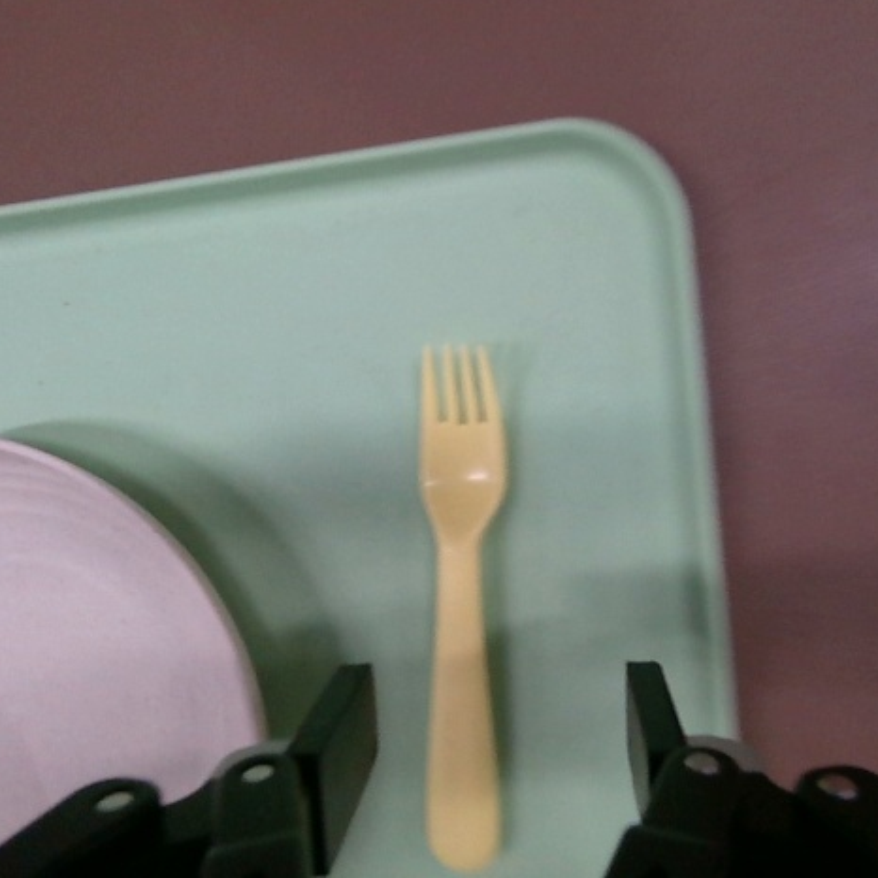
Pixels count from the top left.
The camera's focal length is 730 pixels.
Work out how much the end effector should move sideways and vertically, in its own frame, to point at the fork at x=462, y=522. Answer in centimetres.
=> The alignment correction needed for the fork at x=462, y=522 in the gripper's frame is 1.3cm left and 2.7cm up.
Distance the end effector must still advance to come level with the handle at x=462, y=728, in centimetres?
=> 4.6cm ahead.
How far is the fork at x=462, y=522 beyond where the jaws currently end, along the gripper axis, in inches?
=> 2.0in from the fingertips.
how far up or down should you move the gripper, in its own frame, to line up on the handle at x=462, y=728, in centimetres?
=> For the arm to point straight at the handle at x=462, y=728, its up/down shift in gripper coordinates is 3.4cm down.
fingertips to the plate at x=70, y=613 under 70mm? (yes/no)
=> No.
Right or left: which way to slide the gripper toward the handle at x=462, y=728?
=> I'm going with left.
